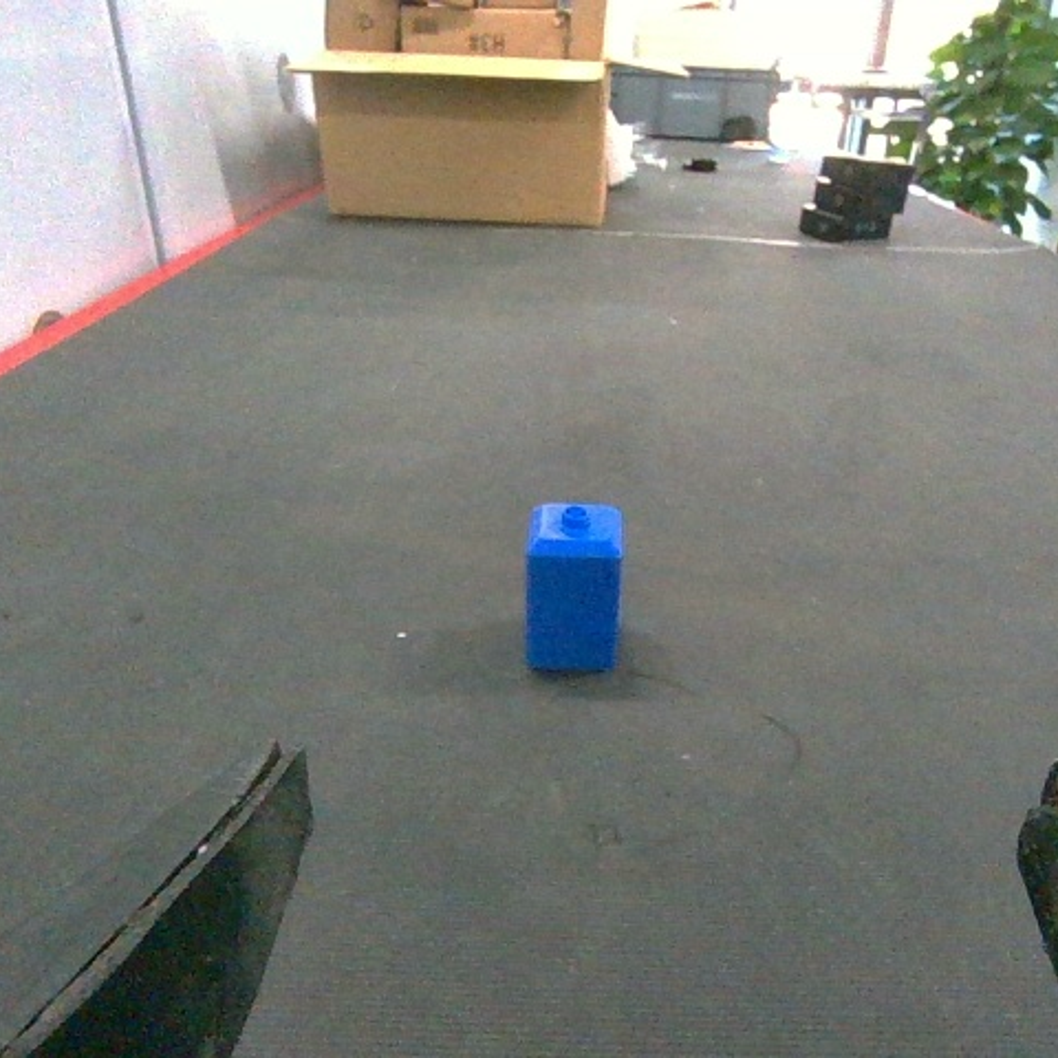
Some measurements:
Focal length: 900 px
Q1. Let me know whether the blue block at (x=574, y=538) exceeds 7 centimeters in width. (Y/N)
A1. N

Q2. What's your best estimate of how long the blue block at (x=574, y=538) is? Use cm. A rough figure will do. Tell me briefly.
A2. I'd say 8 centimeters.

Q3. Camera-to-blue block at (x=574, y=538) range? Use cm. A rough figure will do. Tell me briefly.
A3. I'd say 42 centimeters.

